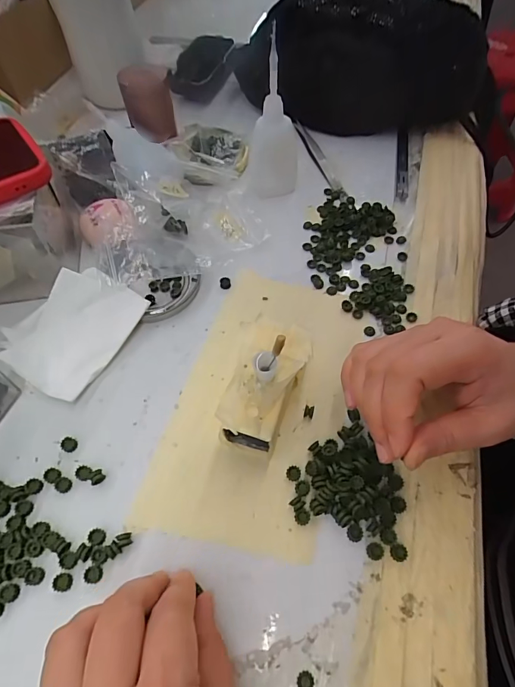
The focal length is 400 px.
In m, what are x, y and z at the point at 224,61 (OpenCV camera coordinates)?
(-0.038, -0.330, 0.478)

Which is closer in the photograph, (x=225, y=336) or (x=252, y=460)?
(x=252, y=460)

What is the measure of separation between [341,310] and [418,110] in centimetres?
27.2

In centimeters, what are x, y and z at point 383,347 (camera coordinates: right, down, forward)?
(7.0, 0.2, 22.1)

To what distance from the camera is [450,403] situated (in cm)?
21.7

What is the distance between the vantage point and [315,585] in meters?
0.214

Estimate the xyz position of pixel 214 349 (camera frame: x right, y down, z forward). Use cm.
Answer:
(-3.1, 0.5, 29.5)

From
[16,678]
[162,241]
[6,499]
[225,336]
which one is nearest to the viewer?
[16,678]

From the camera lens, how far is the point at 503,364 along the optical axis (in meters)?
0.196

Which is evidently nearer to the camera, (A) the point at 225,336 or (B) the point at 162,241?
(A) the point at 225,336

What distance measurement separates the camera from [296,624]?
205mm

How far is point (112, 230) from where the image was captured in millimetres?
317

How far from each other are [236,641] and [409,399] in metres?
0.150

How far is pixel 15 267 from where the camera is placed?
0.296 metres

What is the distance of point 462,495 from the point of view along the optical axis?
0.235m

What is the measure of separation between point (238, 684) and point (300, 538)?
7.2 centimetres

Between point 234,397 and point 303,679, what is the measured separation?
14.4cm

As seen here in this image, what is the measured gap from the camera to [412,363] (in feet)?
0.618

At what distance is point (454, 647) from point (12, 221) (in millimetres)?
348

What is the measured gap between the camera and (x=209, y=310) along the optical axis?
0.310 meters

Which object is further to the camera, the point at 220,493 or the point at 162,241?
the point at 162,241

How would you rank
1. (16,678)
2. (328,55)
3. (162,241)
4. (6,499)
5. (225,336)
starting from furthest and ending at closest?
(328,55), (162,241), (225,336), (6,499), (16,678)

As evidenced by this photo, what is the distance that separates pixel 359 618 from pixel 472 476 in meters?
0.105
